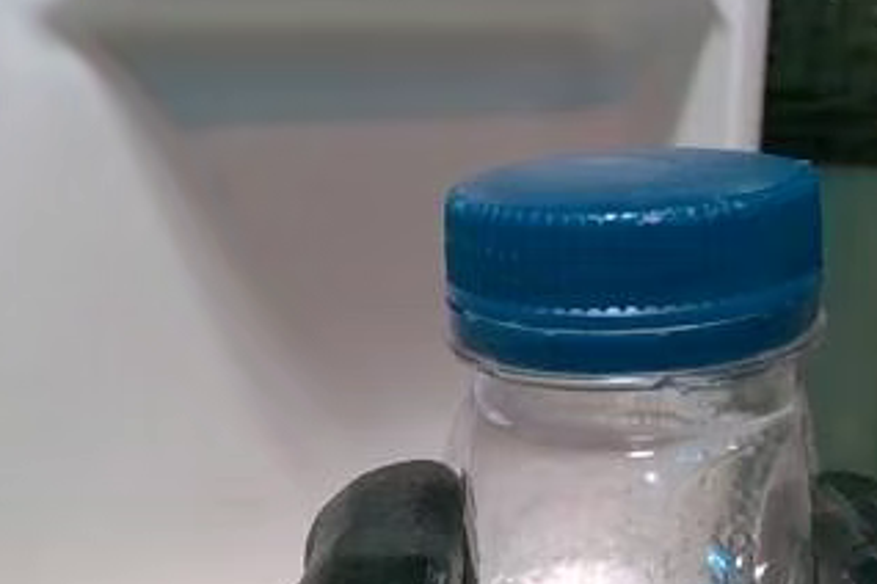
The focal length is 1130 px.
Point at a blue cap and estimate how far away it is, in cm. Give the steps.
Pixel: (641, 263)
Edges: (449, 271), (821, 252)
Apparent size = √((821 − 449)² + (271 − 252)²) = 372 px
Real size ≈ 2.6 cm
Distance from the camera = focal length × real size ÷ apparent size = 1130 × 2.6 ÷ 372 = 7.9 cm
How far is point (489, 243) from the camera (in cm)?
7.7
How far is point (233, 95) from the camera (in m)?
0.313
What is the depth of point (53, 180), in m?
0.305
